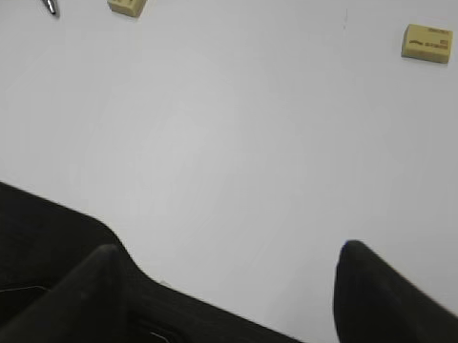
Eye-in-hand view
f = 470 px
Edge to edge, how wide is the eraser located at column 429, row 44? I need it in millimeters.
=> approximately 22 millimeters
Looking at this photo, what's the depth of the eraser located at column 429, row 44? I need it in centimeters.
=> approximately 33.8 centimeters
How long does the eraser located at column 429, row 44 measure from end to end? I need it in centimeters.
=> approximately 3.3 centimeters
